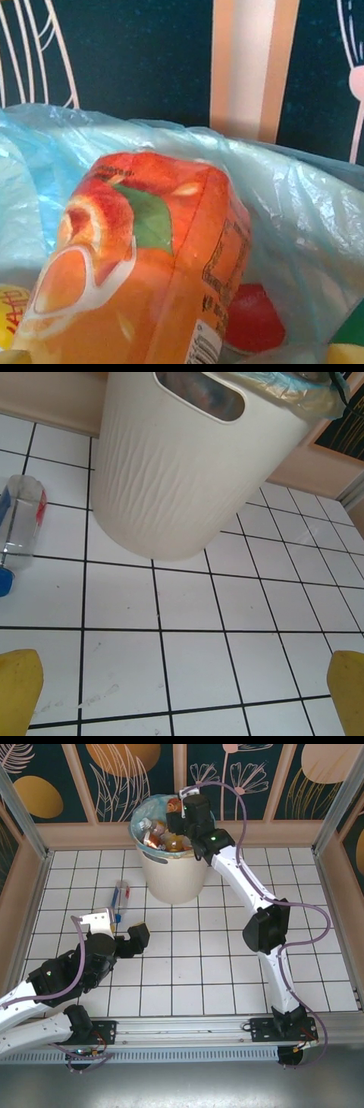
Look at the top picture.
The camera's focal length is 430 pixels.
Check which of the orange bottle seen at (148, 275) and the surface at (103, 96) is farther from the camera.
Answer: surface at (103, 96)
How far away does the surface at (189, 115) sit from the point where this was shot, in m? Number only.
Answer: 0.276
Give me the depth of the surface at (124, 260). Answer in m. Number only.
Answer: 0.099
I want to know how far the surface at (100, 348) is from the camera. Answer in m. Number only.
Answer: 0.089
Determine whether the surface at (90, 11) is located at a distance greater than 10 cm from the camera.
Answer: yes
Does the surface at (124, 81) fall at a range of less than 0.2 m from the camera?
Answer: no
